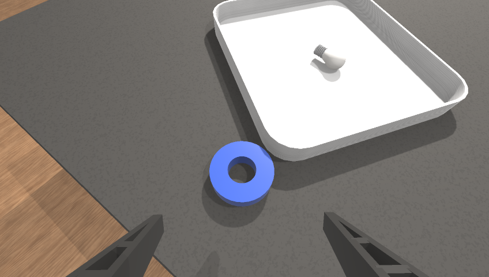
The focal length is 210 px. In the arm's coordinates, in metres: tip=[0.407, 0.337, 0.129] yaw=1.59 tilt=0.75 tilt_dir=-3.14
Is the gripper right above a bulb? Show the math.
Bulb: pixel (331, 56)
Spot straight below the gripper: (242, 242)
Offset right in the image ≈ 0.136 m
Offset up in the image ≈ 0.248 m
Image right, in the arm's axes = (cos(yaw), sin(yaw)) = (cos(1.59), sin(1.59)) = (-0.019, 1.000)
Image up, in the arm's axes = (-sin(yaw), cos(yaw)) = (-1.000, -0.019)
Move = offset right × image right + offset up × image up = 0.136 × (-0.019, 1.000) + 0.248 × (-1.000, -0.019) = (-0.251, 0.131) m
Goal = tip + move = (0.407, 0.337) + (-0.251, 0.131) = (0.156, 0.468) m
Distance to move = √((-0.251)² + 0.131²) = 0.283 m
Lined up (within 0.02 m)? 0.283 ≥ 0.02, so no
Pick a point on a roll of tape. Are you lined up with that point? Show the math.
Roll of tape: pixel (234, 157)
Spot straight below the gripper: (242, 242)
Offset right in the image ≈ -0.008 m
Offset up in the image ≈ 0.086 m
Image right, in the arm's axes = (cos(yaw), sin(yaw)) = (cos(1.59), sin(1.59)) = (-0.019, 1.000)
Image up, in the arm's axes = (-sin(yaw), cos(yaw)) = (-1.000, -0.019)
Move = offset right × image right + offset up × image up = -0.008 × (-0.019, 1.000) + 0.086 × (-1.000, -0.019) = (-0.086, -0.010) m
Goal = tip + move = (0.407, 0.337) + (-0.086, -0.010) = (0.321, 0.327) m
Distance to move = √((-0.086)² + (-0.010)²) = 0.087 m
Lined up (within 0.02 m)? 0.087 ≥ 0.02, so no
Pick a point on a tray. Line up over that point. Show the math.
Tray: pixel (320, 92)
Spot straight below the gripper: (242, 242)
Offset right in the image ≈ 0.118 m
Offset up in the image ≈ 0.199 m
Image right, in the arm's axes = (cos(yaw), sin(yaw)) = (cos(1.59), sin(1.59)) = (-0.019, 1.000)
Image up, in the arm's axes = (-sin(yaw), cos(yaw)) = (-1.000, -0.019)
Move = offset right × image right + offset up × image up = 0.118 × (-0.019, 1.000) + 0.199 × (-1.000, -0.019) = (-0.201, 0.114) m
Goal = tip + move = (0.407, 0.337) + (-0.201, 0.114) = (0.206, 0.451) m
Distance to move = √((-0.201)² + 0.114²) = 0.231 m
Lined up before moving (within 0.02 m)? 0.231 ≥ 0.02, so no
